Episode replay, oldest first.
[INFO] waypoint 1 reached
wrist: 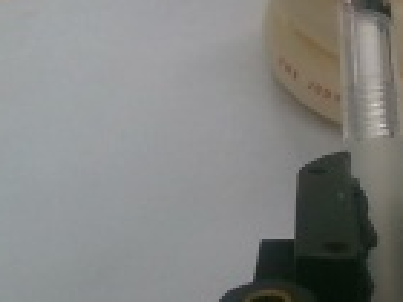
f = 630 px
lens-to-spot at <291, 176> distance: 0.238 m.
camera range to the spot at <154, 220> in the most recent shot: 0.229 m.
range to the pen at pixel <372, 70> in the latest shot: 0.116 m.
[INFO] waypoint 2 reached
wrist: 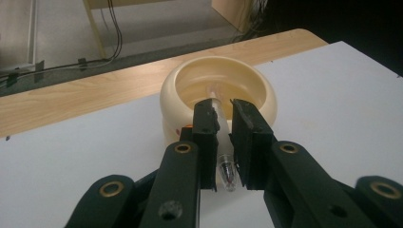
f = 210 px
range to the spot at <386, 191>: 0.060 m.
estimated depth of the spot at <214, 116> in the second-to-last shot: 0.261 m.
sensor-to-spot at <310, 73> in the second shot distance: 0.363 m.
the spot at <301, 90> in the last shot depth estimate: 0.331 m.
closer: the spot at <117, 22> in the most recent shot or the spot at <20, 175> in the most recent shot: The spot at <20, 175> in the most recent shot.
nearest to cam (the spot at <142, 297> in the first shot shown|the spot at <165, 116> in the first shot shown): The spot at <142, 297> in the first shot shown.
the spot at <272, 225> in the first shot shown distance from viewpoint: 0.223 m.
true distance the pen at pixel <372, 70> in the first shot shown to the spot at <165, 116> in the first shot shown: 0.154 m.
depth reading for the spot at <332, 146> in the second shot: 0.265 m.
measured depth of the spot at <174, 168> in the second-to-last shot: 0.244 m.
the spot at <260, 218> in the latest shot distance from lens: 0.204 m.
